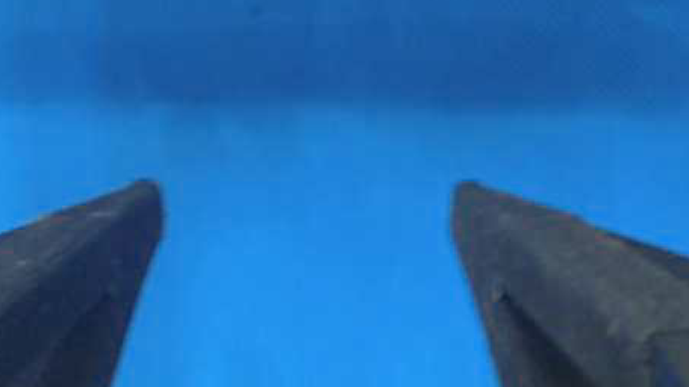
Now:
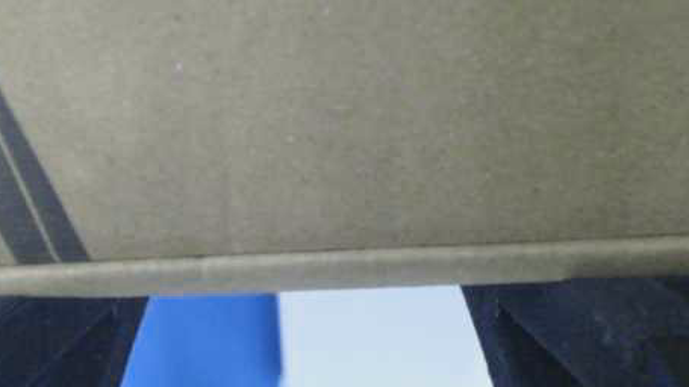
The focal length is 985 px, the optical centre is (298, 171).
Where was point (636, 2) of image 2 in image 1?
out of view
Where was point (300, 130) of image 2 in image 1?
out of view
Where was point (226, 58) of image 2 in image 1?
out of view
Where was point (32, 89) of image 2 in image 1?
out of view
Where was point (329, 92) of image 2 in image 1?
out of view
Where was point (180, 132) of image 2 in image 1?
out of view
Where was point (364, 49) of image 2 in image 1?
out of view
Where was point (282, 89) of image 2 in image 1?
out of view
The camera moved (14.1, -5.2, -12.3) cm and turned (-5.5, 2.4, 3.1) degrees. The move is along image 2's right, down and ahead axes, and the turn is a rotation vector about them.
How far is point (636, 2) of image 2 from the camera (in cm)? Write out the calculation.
Same point in image 1: out of view, so can't triangulate
Depth by eye ≈ 9.2 cm
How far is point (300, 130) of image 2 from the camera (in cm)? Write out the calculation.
Same point in image 1: out of view, so can't triangulate
Depth by eye ≈ 9.9 cm
